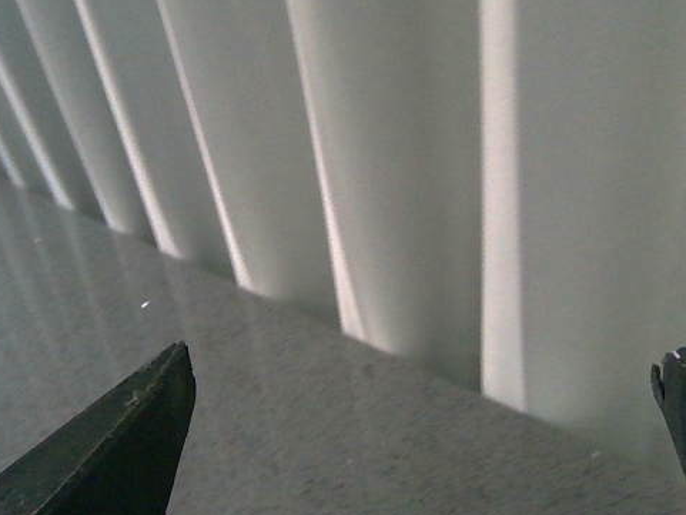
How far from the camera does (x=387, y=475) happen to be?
1.201 feet

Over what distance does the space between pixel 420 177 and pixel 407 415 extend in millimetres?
173

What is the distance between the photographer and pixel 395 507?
34.5 cm

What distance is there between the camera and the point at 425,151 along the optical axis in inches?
15.94

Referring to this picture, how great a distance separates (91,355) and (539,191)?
434mm

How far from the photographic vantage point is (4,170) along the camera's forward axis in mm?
1084

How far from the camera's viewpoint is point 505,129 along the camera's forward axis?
0.29 m

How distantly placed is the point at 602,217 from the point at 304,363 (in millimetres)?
269

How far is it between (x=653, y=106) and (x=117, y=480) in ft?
1.00

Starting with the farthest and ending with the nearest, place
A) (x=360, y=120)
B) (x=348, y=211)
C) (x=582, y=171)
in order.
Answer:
1. (x=348, y=211)
2. (x=360, y=120)
3. (x=582, y=171)

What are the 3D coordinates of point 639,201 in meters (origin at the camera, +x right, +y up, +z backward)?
(0.170, 0.032, -0.315)

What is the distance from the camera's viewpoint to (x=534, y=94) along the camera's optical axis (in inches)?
11.19

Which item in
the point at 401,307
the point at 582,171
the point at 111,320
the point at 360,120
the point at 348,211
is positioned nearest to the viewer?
the point at 582,171

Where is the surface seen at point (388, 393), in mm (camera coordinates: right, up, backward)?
(35, -103, -435)

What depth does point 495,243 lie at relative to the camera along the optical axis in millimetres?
338

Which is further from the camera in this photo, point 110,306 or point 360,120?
point 110,306

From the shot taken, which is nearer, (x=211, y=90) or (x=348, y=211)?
(x=348, y=211)

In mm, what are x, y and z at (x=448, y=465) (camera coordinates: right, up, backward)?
(68, -133, -365)

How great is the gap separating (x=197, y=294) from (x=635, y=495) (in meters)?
0.45

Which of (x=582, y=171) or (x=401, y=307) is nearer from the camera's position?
(x=582, y=171)

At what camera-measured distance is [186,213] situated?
0.65 meters

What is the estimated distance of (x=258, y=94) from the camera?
1.596ft

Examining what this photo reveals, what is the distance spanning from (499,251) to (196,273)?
0.42 meters
